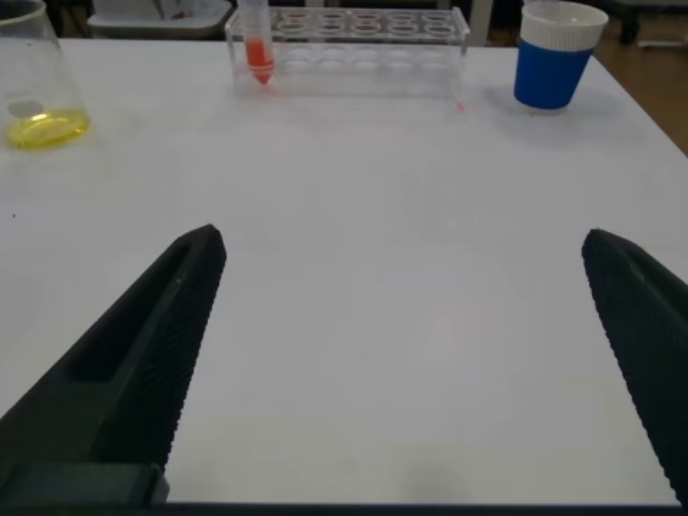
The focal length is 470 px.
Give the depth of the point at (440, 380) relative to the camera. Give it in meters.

0.258 meters.

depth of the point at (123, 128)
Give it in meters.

0.470 meters.

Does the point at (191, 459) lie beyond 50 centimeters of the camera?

No.

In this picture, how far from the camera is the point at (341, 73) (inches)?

19.8 inches.

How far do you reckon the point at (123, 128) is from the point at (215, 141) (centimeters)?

9.9 centimeters.

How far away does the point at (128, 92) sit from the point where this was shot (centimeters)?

53.0 centimeters.

